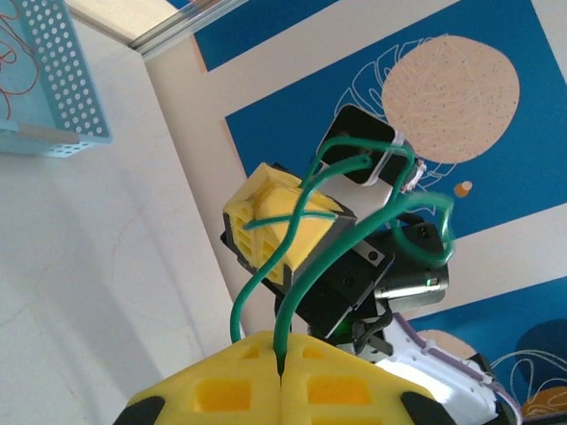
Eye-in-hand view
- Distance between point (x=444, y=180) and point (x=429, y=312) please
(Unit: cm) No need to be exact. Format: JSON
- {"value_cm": 26}
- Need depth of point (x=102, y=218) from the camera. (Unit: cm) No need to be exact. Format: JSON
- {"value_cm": 57}
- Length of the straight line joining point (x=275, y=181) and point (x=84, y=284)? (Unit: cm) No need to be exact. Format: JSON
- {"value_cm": 43}
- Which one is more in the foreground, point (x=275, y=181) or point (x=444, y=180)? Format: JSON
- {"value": "point (x=275, y=181)"}
